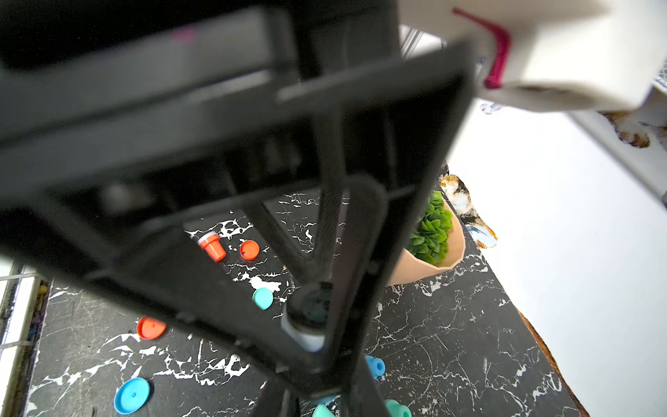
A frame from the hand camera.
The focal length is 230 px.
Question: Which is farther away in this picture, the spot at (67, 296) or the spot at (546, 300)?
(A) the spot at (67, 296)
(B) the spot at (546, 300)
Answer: (B) the spot at (546, 300)

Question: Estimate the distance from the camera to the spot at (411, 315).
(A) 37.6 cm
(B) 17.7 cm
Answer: (A) 37.6 cm

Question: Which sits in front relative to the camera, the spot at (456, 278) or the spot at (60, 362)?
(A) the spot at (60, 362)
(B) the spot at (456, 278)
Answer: (A) the spot at (60, 362)

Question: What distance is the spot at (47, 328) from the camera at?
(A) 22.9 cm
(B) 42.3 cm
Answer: (A) 22.9 cm

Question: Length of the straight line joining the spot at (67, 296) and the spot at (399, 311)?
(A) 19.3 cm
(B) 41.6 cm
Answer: (B) 41.6 cm

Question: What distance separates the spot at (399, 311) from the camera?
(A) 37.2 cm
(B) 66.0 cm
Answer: (A) 37.2 cm

